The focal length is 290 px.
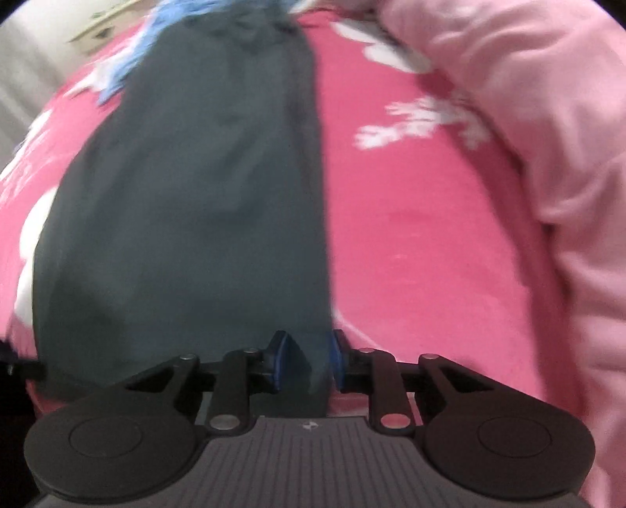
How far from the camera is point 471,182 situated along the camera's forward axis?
0.182 meters

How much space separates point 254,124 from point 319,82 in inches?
3.78

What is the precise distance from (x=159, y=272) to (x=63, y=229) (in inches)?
5.80

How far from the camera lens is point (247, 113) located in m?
0.228

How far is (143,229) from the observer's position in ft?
0.668

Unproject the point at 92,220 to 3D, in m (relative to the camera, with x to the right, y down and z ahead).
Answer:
(-0.201, -0.044, 0.211)

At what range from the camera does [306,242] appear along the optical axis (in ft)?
0.604

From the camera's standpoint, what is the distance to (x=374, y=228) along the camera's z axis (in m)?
0.184

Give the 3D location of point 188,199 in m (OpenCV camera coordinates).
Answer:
(-0.094, -0.052, 0.206)

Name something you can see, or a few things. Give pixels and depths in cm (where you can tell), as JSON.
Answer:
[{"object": "blue fringed cloth", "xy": [129, 66], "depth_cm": 33.7}, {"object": "pale pink quilt", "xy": [527, 136]}]

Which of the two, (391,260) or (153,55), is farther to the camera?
(153,55)

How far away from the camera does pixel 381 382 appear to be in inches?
2.98

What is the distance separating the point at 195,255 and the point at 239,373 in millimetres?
131

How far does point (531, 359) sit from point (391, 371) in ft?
0.413

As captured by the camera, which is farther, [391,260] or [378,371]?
[391,260]

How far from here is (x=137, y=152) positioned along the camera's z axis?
233 mm

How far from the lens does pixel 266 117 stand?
0.729 ft

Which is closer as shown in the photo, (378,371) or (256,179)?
(378,371)
